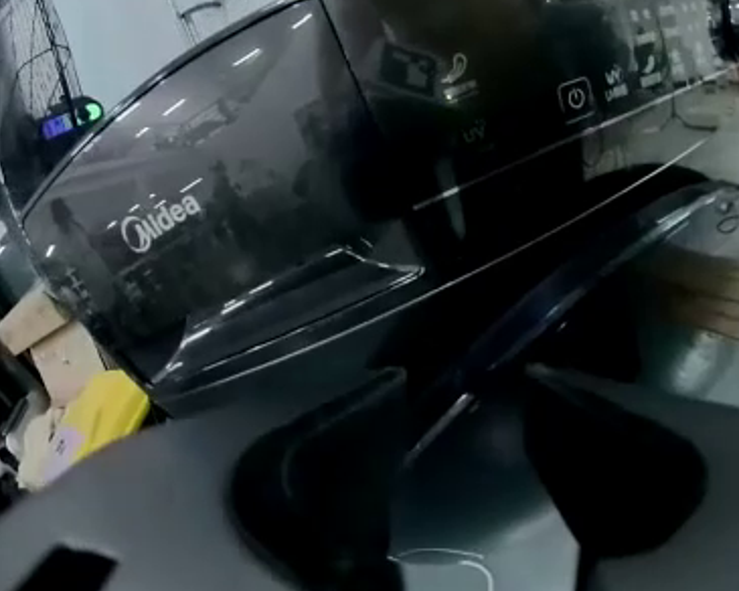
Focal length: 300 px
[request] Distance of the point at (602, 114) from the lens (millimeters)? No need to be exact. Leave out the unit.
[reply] 96
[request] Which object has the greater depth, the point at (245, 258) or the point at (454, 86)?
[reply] point at (245, 258)
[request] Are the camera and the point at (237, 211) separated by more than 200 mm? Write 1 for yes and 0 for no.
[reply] 0
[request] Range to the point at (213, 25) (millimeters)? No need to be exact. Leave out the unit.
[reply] 84
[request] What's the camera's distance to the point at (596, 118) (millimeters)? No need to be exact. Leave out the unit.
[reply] 98
